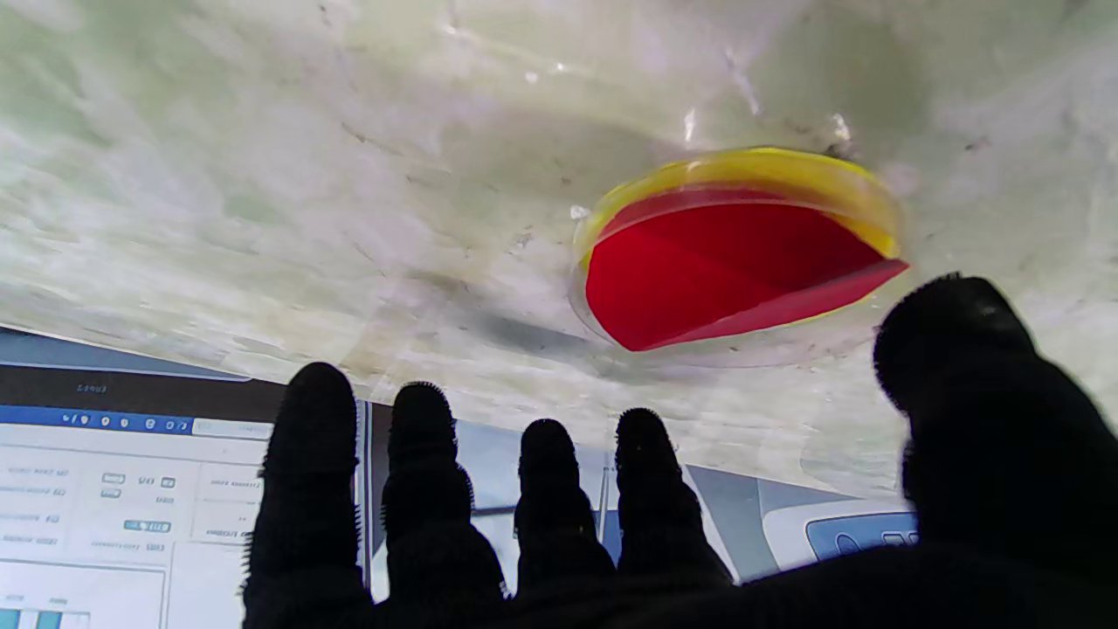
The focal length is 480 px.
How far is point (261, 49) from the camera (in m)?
0.092
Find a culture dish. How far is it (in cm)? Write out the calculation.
Pixel: (733, 253)
Endpoints: (572, 276), (898, 207)
Size in pixels = sqrt((898 - 572)^2 + (276 - 207)^2) = 333 px
Real size: about 8.5 cm
Depth = focal length * real size / size in pixels = 480 * 8.5 / 333 = 12.3 cm
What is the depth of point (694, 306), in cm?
12.9
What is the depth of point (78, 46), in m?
0.097
